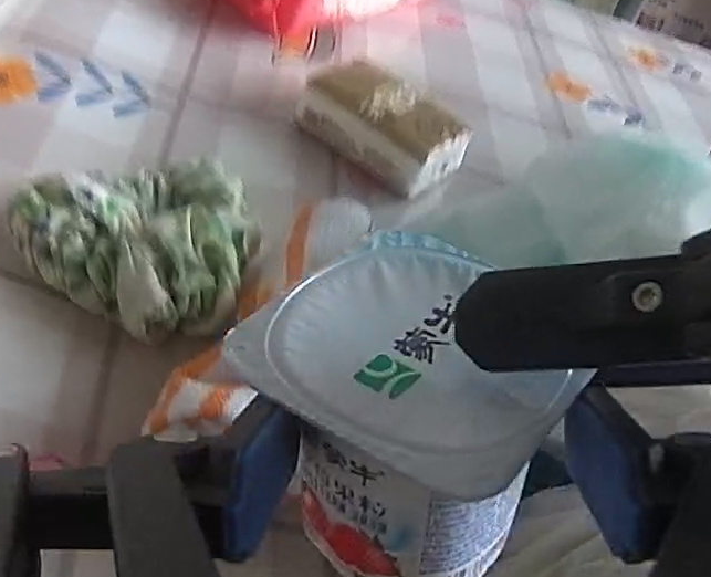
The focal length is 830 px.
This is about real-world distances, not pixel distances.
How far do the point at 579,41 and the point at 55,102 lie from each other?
0.433 m

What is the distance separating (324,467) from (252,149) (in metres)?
0.267

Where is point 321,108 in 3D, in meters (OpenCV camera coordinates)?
(-0.017, -0.088, 0.397)

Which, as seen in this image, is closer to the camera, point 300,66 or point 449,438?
point 449,438

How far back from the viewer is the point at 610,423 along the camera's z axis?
0.381 ft

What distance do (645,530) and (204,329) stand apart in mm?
217

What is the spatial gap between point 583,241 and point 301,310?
0.473ft

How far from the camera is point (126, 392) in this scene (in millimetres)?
274

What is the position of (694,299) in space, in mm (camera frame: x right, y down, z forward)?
(51, 2, 117)

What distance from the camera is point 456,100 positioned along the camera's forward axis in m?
0.487

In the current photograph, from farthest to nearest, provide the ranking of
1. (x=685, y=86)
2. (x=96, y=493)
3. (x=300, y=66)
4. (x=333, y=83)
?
(x=685, y=86) > (x=300, y=66) > (x=333, y=83) > (x=96, y=493)

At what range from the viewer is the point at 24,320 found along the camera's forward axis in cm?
27.8

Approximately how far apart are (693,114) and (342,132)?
0.342m

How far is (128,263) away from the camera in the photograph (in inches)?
10.68

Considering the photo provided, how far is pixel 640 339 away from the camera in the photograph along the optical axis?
0.415 feet

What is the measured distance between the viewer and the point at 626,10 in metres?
1.769

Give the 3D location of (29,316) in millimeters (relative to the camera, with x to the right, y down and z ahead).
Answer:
(-117, 12, 279)

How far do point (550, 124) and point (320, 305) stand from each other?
1.259ft

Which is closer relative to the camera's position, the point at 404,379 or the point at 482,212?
the point at 404,379

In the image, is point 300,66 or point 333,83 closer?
point 333,83

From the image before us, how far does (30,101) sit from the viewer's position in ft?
1.154

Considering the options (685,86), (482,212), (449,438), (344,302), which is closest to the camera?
(449,438)

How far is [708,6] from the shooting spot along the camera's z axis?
1714 millimetres
